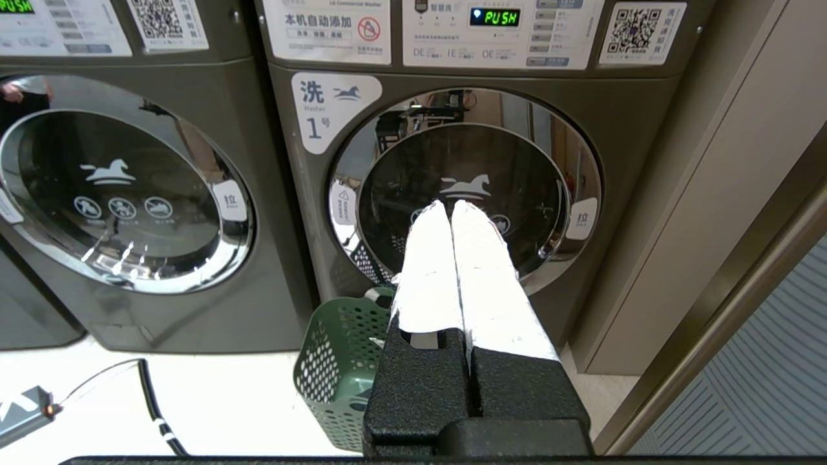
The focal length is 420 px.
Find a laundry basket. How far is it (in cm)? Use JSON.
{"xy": [334, 370], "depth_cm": 110.9}
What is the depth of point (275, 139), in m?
0.808
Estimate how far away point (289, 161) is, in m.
0.814
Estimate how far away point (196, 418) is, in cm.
110.0
